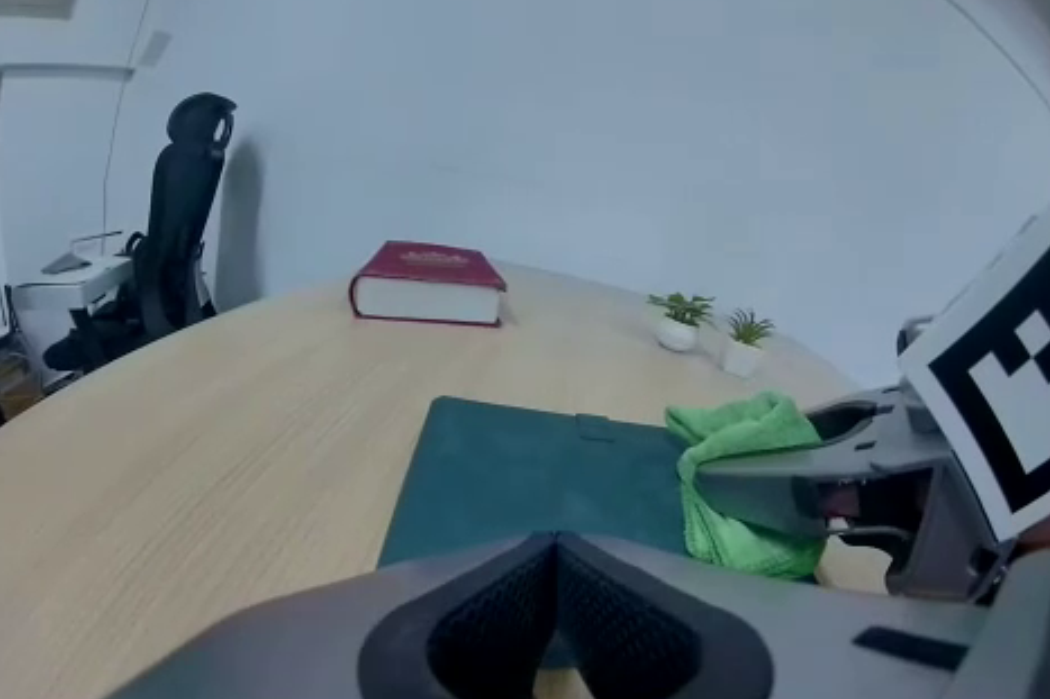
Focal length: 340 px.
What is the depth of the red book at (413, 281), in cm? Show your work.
True size ≈ 17.0 cm
Opposite edges: (354, 278), (507, 288)
Size in the image = sqrt((507 - 354)^2 + (288 - 278)^2) = 153 px
Depth = focal length * true size / size in the image = 340 * 17.0 / 153 = 37.8 cm
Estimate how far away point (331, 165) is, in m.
0.85
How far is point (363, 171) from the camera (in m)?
0.86
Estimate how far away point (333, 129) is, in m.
0.81
